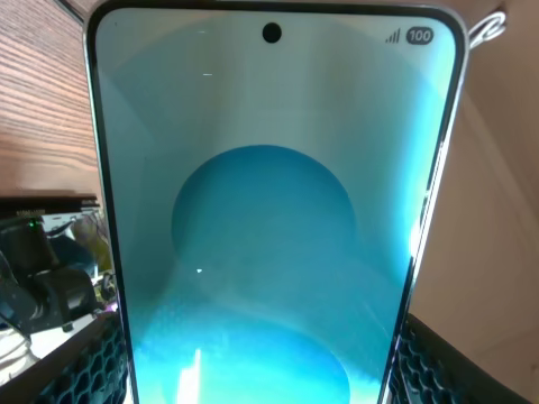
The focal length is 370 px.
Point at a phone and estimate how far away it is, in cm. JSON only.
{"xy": [274, 104], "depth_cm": 7.0}
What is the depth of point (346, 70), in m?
0.067
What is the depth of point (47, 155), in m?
0.382
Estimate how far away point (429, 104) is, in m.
0.069
